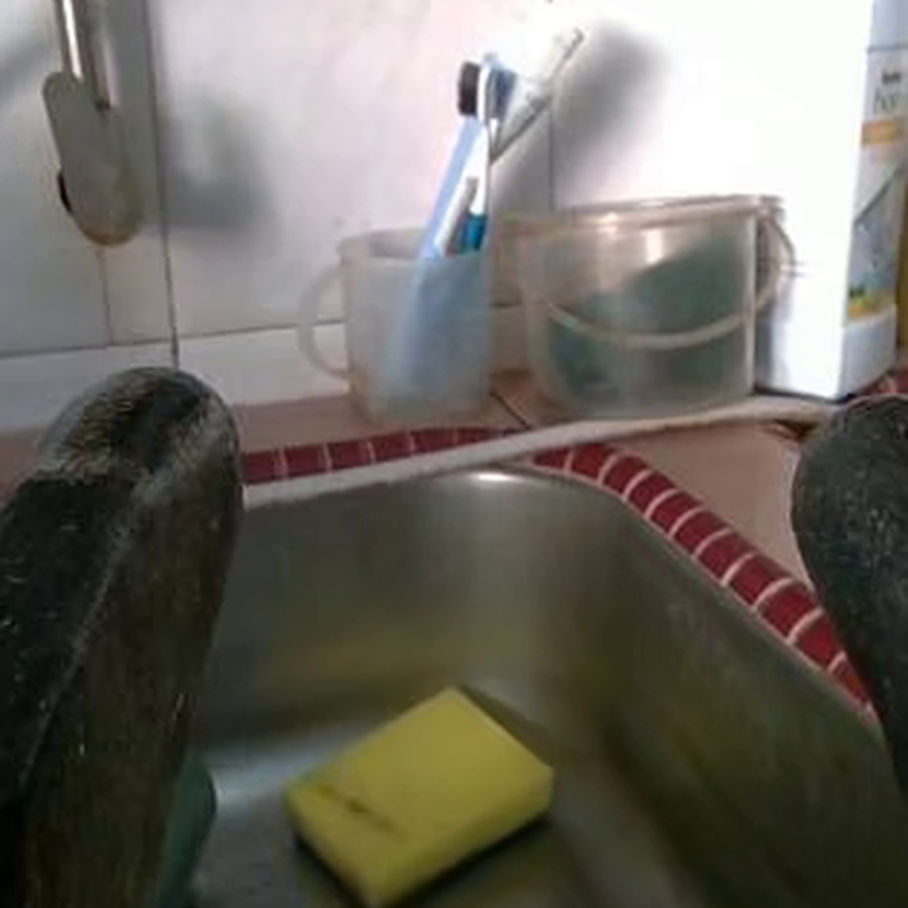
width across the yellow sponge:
9.5cm
